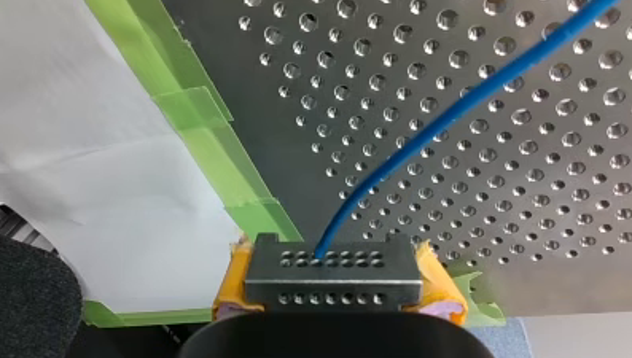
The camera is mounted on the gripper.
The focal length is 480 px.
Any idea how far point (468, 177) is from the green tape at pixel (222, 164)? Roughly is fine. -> 15 centimetres
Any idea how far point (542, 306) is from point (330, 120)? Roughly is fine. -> 21 centimetres
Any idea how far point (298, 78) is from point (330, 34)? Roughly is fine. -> 3 centimetres
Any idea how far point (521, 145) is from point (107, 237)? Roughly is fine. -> 34 centimetres
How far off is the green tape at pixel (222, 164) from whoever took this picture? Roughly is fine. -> 31 centimetres
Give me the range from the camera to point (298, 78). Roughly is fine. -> 25 centimetres
